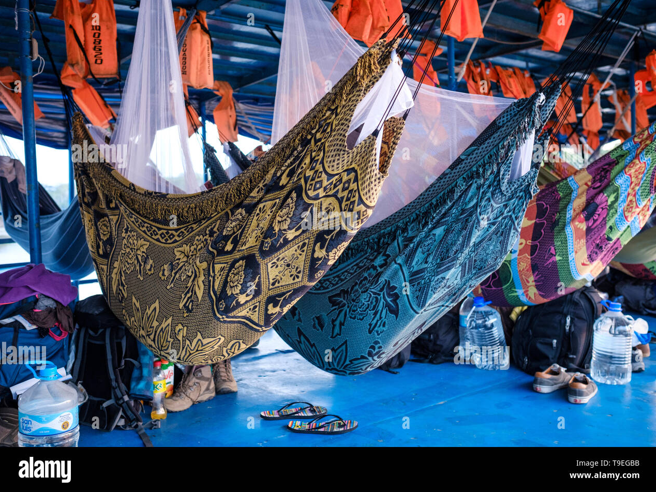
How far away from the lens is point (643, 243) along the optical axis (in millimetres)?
3406

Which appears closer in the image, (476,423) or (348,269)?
(348,269)

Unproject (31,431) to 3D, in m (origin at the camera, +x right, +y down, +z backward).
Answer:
(-0.86, 0.54, -1.61)

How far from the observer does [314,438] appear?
2055mm

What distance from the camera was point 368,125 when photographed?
49.3 inches

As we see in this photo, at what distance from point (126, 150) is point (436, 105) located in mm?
1228

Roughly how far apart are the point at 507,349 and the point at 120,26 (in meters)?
3.35

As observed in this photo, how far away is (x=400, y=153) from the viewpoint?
83.7 inches

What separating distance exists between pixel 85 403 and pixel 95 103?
225cm

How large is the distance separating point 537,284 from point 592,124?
344 centimetres

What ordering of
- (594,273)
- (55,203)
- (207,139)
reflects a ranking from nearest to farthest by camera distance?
(594,273) < (55,203) < (207,139)

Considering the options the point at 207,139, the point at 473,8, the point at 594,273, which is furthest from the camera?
the point at 207,139

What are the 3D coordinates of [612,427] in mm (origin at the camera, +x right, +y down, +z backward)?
(1109, 706, -2141)

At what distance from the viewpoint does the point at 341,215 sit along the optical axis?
1.26 m

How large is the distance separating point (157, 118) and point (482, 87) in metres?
3.19

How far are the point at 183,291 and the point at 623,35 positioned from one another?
14.7ft

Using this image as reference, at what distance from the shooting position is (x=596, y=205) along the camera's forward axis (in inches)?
91.5

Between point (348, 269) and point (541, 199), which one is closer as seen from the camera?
point (348, 269)

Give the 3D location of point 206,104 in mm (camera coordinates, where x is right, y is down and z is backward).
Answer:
(-1269, -1483, -5748)

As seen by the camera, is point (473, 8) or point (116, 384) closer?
point (116, 384)

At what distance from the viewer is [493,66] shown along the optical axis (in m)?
4.84

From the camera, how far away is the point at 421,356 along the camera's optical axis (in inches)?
123

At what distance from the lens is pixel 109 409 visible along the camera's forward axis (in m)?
2.12
